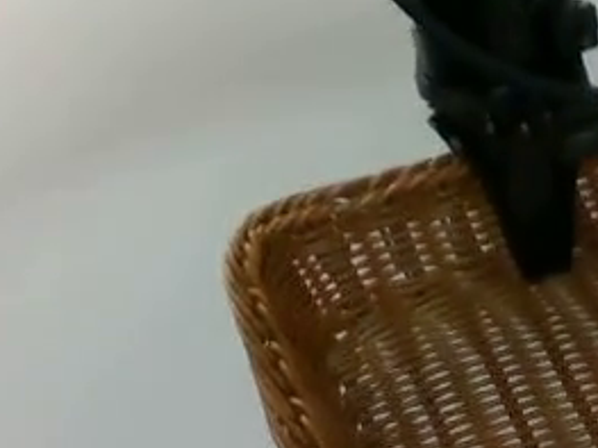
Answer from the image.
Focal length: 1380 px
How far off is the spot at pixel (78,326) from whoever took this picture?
68.0 cm.
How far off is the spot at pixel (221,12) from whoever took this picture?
84.0 cm.
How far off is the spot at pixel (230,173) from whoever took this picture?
74.9 cm.
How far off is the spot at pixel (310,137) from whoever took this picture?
76.7 cm.
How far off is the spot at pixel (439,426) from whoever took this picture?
60.5 cm.
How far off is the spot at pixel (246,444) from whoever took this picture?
63.1 cm.
